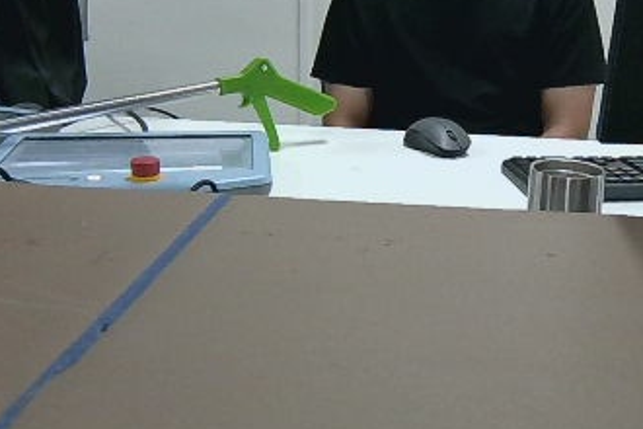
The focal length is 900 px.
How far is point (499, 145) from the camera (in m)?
1.25
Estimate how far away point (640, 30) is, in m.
0.67
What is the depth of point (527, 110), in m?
1.54
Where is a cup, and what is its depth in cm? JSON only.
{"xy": [562, 184], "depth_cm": 66.4}
